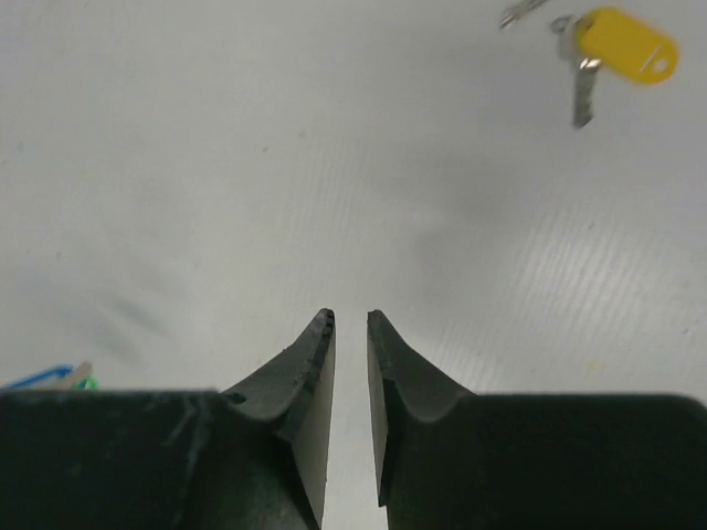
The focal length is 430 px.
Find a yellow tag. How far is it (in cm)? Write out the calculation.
Position in the image: (630, 46)
Edge pixels: (580, 21), (674, 71)
Size in the image = √((674 − 580)² + (71 − 21)²) = 106 px
Real size ≈ 5.0 cm
Distance = focal length × real size / size in the image = 430 × 5.0 / 106 = 20.3 cm
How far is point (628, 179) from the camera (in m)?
0.21
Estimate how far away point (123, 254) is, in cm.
32.6
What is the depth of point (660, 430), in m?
0.03
